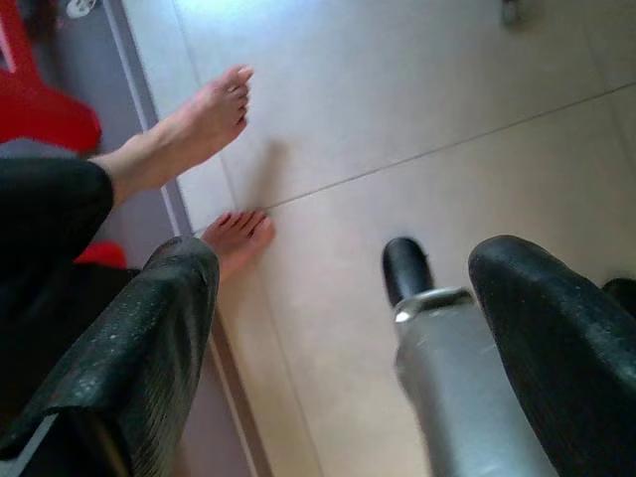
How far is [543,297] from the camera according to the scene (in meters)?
0.071

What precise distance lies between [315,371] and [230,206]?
300 mm

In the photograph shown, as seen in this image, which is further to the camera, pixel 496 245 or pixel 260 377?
pixel 260 377

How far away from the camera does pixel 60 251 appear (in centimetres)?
36.6

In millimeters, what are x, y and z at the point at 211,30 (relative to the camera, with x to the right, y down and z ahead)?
(-179, -340, 646)

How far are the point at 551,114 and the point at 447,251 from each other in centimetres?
24.6

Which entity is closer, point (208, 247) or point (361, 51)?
point (208, 247)

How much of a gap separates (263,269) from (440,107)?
36.9cm

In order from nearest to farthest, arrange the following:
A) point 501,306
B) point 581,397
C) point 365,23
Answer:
1. point 581,397
2. point 501,306
3. point 365,23

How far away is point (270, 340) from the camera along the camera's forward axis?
0.642 m

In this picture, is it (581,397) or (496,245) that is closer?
(581,397)

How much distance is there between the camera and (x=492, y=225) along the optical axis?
0.586m

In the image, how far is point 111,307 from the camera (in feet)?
0.221

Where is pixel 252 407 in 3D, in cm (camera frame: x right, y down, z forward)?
(-11.1, 28.0, 65.0)

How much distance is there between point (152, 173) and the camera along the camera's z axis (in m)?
0.471

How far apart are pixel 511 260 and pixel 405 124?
552 millimetres

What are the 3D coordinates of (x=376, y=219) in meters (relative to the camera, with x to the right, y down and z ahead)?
(0.086, -0.028, 0.613)

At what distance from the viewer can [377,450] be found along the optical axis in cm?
62.4

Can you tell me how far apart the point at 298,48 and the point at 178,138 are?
258 millimetres

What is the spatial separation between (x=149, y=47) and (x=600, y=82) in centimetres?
69.9

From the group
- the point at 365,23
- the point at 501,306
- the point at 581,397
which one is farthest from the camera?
the point at 365,23

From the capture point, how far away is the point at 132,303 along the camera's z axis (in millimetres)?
68

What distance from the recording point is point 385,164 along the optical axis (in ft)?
1.995
